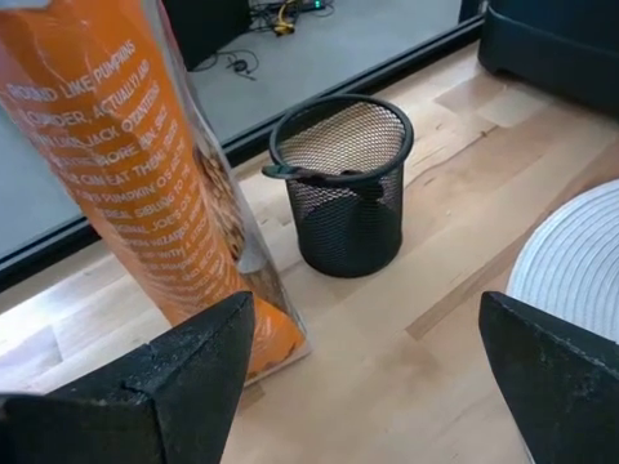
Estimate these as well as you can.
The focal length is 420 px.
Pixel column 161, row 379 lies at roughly 6 centimetres from the camera.
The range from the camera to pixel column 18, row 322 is 32 centimetres.
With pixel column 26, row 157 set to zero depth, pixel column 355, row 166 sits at -163 centimetres.
